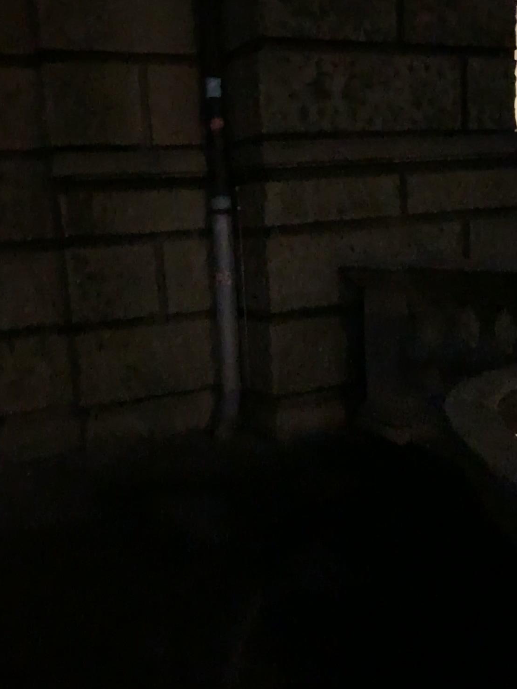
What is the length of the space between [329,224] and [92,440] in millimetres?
1972

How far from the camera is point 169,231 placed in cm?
459

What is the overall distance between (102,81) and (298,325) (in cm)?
182

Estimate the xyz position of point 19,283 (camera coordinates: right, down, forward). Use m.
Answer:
(-1.40, -0.36, 4.34)

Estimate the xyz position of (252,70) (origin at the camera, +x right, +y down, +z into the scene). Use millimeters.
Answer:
(-32, -1547, 4246)

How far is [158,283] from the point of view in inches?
182

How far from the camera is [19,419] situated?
14.8ft

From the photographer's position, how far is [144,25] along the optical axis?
4328mm

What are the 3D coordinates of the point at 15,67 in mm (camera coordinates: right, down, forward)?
(-1354, -1546, 4160)

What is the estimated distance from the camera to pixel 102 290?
450 centimetres

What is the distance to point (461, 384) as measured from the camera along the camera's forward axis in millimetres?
2489

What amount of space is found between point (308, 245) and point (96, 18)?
177 centimetres

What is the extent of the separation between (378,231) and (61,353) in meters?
2.10

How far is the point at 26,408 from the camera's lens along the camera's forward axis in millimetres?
4495

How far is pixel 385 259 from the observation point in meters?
4.72

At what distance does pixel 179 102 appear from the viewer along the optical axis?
4484 millimetres
